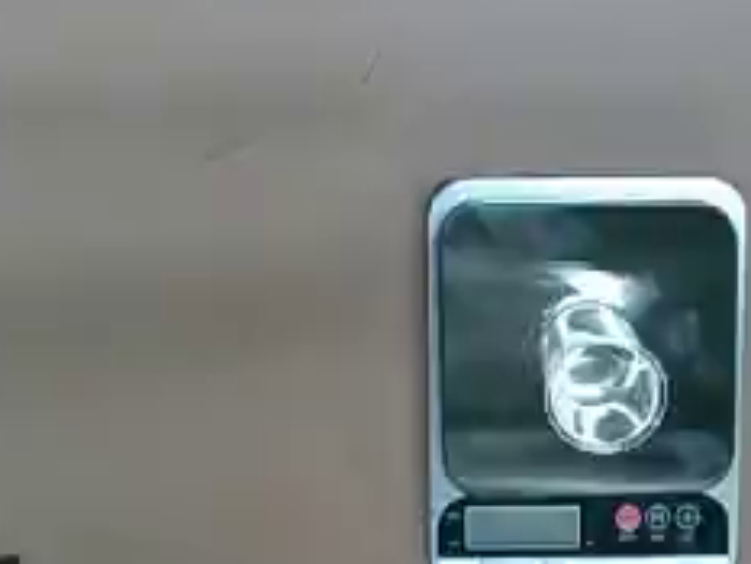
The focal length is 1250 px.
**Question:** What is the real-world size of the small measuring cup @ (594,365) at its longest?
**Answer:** 0.075 meters

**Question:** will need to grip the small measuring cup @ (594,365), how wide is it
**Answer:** 0.053 meters

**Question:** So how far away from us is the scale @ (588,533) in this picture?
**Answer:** 0.591 meters

